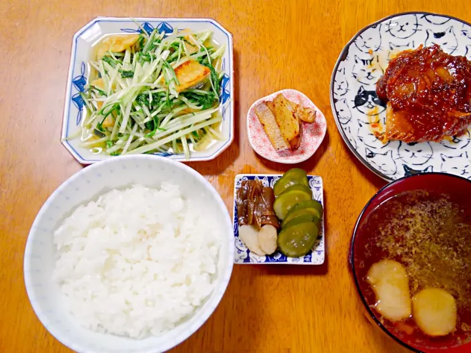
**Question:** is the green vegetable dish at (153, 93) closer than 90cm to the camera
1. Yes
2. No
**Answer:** 1. Yes

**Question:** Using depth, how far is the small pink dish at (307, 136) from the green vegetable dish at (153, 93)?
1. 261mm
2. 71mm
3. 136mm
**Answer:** 3. 136mm

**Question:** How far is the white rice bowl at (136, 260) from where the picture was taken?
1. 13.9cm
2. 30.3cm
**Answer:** 2. 30.3cm

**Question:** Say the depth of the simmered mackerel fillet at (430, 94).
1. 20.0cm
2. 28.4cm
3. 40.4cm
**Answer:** 3. 40.4cm

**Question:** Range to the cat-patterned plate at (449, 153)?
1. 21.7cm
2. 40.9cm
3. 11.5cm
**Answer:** 2. 40.9cm

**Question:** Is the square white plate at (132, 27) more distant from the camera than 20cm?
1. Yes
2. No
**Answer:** 1. Yes

